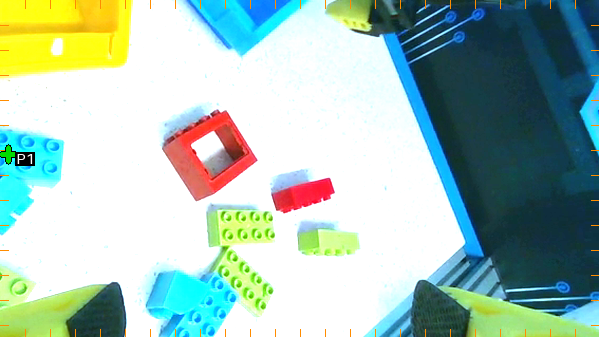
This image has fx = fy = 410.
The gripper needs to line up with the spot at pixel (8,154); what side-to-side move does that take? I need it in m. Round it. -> left: 0.17 meters
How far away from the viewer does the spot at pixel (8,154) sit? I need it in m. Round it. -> approx. 0.27 meters
